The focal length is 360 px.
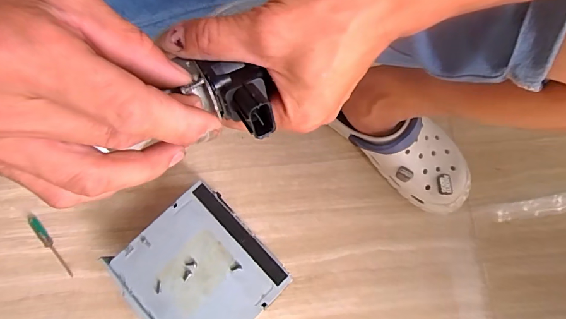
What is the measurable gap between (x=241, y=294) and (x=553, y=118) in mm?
360

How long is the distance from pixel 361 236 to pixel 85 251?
413 mm

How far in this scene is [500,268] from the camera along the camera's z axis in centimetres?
53.9

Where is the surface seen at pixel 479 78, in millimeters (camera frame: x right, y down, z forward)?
(155, -64, 284)

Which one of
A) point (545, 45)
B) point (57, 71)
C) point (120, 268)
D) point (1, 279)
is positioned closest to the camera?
point (57, 71)

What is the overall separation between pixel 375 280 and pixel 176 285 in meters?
0.284

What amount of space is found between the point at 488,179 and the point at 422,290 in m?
0.203

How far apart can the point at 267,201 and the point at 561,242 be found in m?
0.444

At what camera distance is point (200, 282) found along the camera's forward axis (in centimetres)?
44.0

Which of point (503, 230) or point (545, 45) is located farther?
point (503, 230)

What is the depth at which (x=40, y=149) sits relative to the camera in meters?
0.145

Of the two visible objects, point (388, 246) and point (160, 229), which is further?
point (388, 246)

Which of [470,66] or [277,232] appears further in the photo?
[277,232]

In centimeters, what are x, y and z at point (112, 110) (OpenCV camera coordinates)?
(-6.1, -1.8, 12.8)

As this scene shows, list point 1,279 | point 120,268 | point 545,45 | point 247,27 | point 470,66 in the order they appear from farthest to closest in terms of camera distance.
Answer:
point 1,279 → point 120,268 → point 470,66 → point 545,45 → point 247,27

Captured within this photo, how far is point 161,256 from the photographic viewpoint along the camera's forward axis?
0.448m

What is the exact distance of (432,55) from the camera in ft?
0.960

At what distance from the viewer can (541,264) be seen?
0.540 m

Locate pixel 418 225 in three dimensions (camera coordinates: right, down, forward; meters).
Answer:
(0.209, 0.101, 0.562)

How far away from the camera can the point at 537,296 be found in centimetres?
53.1

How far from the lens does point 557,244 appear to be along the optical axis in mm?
545

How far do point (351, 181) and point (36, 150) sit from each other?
0.487m

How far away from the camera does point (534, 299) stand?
530mm
